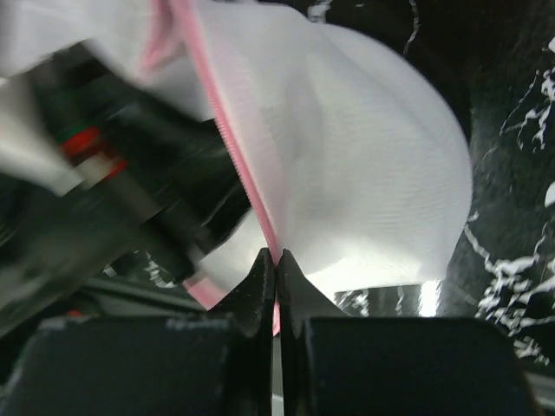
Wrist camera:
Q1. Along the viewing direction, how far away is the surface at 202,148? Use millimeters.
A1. 152 millimetres

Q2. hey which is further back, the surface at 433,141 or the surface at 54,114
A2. the surface at 433,141

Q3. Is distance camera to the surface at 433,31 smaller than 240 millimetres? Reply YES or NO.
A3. YES

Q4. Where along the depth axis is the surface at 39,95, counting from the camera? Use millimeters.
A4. 121 millimetres

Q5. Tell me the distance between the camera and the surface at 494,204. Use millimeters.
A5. 190 millimetres

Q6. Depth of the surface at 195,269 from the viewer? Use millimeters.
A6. 171 millimetres

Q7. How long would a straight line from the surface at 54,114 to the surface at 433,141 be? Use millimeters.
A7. 166 millimetres

